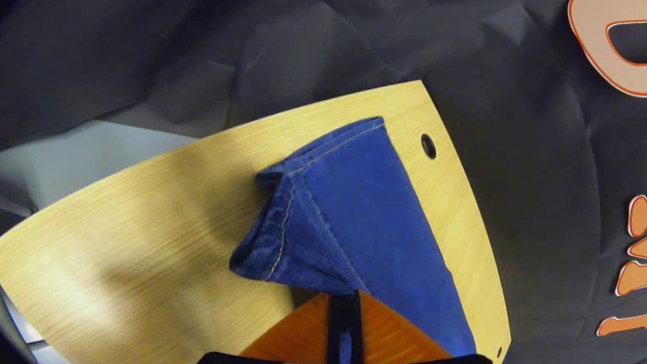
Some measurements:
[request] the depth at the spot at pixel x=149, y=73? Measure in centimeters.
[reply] 60.8 cm.
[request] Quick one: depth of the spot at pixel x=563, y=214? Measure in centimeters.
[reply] 44.3 cm.
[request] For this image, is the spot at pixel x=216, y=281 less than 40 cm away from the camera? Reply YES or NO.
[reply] YES.
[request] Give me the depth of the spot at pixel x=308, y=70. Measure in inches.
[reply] 27.2 in.
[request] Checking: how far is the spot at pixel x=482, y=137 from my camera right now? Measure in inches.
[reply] 22.3 in.
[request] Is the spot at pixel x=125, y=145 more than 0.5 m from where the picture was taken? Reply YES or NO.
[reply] YES.
